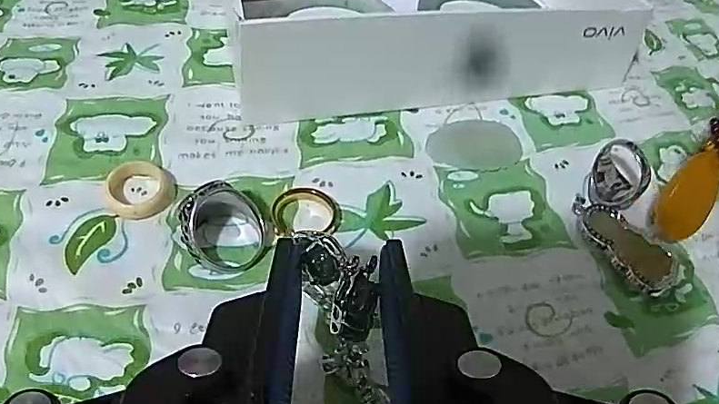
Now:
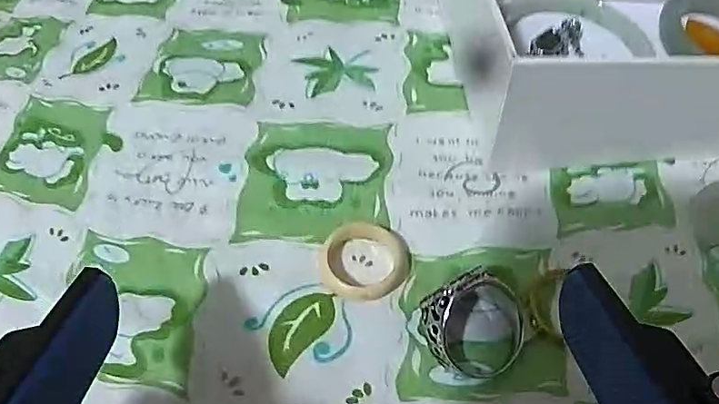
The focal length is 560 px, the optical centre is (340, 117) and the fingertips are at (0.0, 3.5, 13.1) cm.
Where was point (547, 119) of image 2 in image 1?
[281, 73]
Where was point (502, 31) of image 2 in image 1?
[238, 8]
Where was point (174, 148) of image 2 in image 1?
[3, 122]
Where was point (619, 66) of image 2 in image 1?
[333, 21]
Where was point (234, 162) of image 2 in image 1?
[46, 129]
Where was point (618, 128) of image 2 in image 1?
[353, 81]
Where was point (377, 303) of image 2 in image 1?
[148, 221]
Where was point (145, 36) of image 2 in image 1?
out of view
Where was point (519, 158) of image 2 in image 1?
[271, 113]
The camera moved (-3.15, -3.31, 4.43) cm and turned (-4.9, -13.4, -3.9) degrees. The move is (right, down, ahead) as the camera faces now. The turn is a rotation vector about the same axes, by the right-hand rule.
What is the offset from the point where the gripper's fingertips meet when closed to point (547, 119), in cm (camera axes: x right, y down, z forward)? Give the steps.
In image 1: (281, 73)
Lens distortion: too large to triangulate
Estimated depth ≈ 15.1 cm
Right of the camera ≈ 5.9 cm
Down from the camera ≈ 0.1 cm
Offset = (right, down, depth) - fingertips = (5.9, 0.1, 15.1) - (0.0, 3.5, 13.1) = (5.9, -3.4, 2.0) cm
Is that point where the fingertips would close? no
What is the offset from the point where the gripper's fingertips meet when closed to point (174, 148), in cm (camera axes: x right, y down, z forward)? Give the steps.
In image 1: (3, 122)
Lens distortion: large, but it mostly cancels out here
Corrected for the turn = (3, 122) rotated by (4.9, 13.4, 3.9) degrees = (163, 59)
Disparity in y = 59 - 148 = -89 px
Pixels from centre = 59 - 117 = -58 px
Depth = (focal length * move down - pixels from centre * move ahead) / disparity = (560 * (-3.31) - (-58) * 4.43) / (-89) = (-1853.6 - (-256.94)) / (-89) = -1596.66 / (-89) = 17.9 cm
Right of the camera ≈ -5.5 cm
Down from the camera ≈ 1.0 cm
Offset = (right, down, depth) - fingertips = (-5.5, 1.0, 17.9) - (0.0, 3.5, 13.1) = (-5.5, -2.5, 4.8) cm
Is that point where the fingertips would close? no
